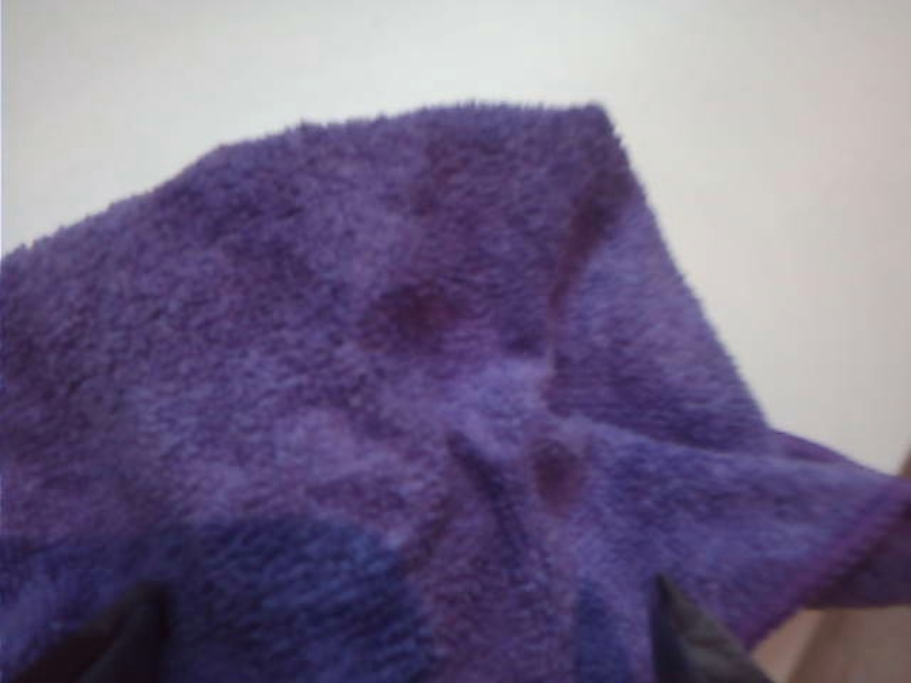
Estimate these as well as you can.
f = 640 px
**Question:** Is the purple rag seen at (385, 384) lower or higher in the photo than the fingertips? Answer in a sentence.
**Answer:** The purple rag seen at (385, 384) is higher in the photo.

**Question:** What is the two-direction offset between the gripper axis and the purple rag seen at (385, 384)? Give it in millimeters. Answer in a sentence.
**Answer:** The gripper is lined up with the purple rag seen at (385, 384) once it moves 5 mm to the left and 20 mm up.

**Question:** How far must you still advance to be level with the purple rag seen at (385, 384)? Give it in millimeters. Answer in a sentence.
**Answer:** To be level with the purple rag seen at (385, 384), the gripper must still advance 28 mm.

